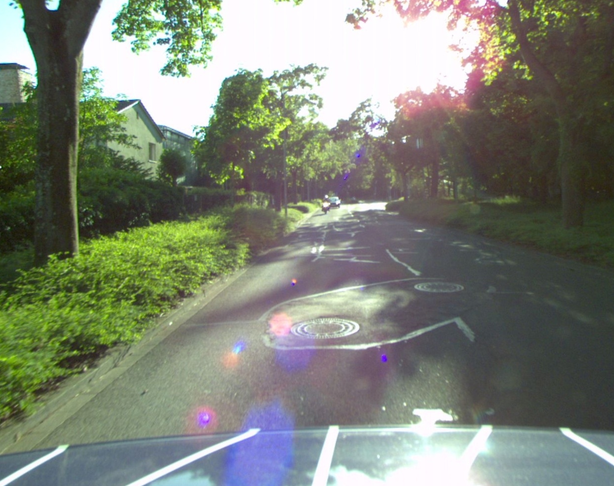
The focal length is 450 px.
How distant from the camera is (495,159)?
93.7 ft

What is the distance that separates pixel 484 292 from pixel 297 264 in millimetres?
4712

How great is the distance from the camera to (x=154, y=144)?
33.8 metres

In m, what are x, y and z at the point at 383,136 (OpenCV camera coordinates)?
(7.71, -10.50, 43.31)

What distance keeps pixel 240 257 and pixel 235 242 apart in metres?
0.86

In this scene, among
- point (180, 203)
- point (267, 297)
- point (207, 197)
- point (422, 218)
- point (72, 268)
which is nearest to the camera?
point (72, 268)

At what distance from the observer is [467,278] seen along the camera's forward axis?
962 cm

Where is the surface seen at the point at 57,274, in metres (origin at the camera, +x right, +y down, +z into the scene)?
(-3.19, 0.38, 6.14)

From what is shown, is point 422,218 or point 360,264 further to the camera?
point 422,218

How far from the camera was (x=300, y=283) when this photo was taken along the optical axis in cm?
893

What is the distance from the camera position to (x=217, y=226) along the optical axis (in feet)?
43.5

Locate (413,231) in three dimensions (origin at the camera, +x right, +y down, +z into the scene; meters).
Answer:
(5.45, -0.60, 22.47)

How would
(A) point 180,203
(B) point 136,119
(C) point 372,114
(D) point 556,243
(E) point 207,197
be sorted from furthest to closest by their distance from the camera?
(C) point 372,114, (B) point 136,119, (E) point 207,197, (A) point 180,203, (D) point 556,243

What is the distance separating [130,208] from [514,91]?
908 inches

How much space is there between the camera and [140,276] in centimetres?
640

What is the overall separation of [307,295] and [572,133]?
8643mm

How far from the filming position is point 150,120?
32.5m

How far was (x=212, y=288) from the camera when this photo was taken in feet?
27.4

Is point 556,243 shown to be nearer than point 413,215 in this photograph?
Yes

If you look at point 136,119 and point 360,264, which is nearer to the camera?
point 360,264

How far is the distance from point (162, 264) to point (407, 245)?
10.6 metres

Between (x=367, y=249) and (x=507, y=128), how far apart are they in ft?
52.1

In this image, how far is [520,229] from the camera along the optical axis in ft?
49.7
